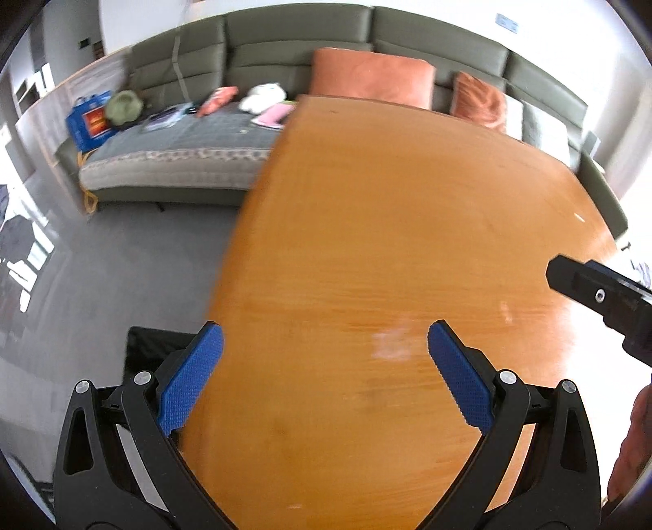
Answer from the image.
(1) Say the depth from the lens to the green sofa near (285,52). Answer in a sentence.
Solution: The camera is 90.1cm from the green sofa near (285,52).
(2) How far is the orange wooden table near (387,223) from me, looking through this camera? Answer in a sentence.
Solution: It's 24.7cm away.
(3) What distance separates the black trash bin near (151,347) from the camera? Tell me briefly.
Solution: 61.1cm.
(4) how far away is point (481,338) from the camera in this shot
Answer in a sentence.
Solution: Point (481,338) sits about 18.1cm away.
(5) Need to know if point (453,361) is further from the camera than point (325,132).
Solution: no
